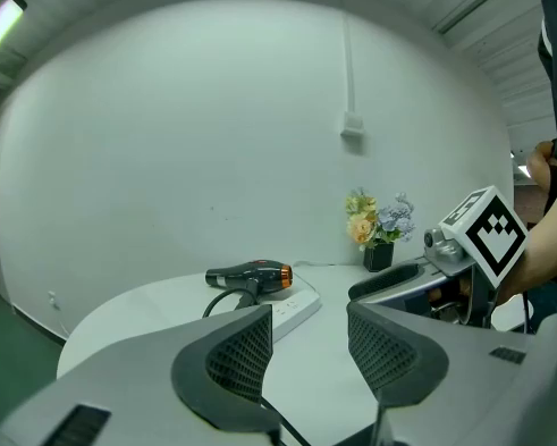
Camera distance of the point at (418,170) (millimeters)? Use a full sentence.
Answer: The point at (418,170) appears at a camera distance of 701 millimeters.
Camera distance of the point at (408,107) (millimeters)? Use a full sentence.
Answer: The point at (408,107) appears at a camera distance of 673 millimeters.
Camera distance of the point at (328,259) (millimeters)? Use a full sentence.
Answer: The point at (328,259) appears at a camera distance of 689 millimeters.
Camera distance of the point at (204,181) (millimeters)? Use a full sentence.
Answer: The point at (204,181) appears at a camera distance of 640 millimeters.
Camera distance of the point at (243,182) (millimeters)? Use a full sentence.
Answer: The point at (243,182) appears at a camera distance of 649 millimeters.
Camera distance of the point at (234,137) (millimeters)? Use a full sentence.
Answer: The point at (234,137) appears at a camera distance of 636 millimeters.
